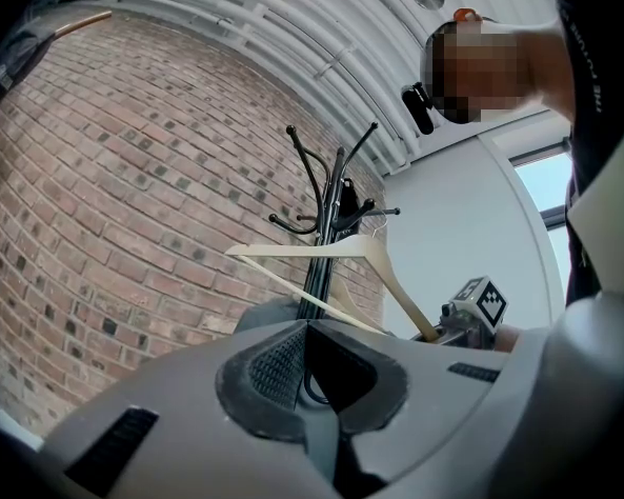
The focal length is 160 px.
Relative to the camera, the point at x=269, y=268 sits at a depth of 56 cm.
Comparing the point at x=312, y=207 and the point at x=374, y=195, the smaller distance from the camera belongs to the point at x=312, y=207.
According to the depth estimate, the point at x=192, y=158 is 42 cm from the camera.
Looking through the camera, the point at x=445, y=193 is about 105 cm away.
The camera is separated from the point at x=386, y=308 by 108 cm.
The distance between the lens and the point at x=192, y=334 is 36 cm.
